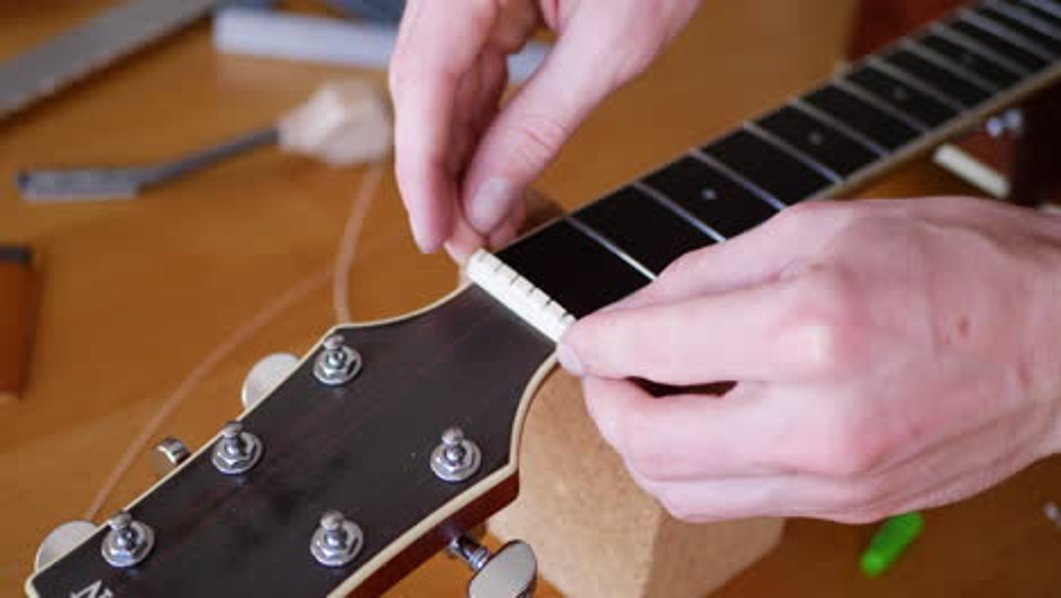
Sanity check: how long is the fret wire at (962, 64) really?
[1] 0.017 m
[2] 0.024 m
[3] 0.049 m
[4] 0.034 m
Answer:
3
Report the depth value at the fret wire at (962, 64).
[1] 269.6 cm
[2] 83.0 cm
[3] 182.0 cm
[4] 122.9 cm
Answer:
2
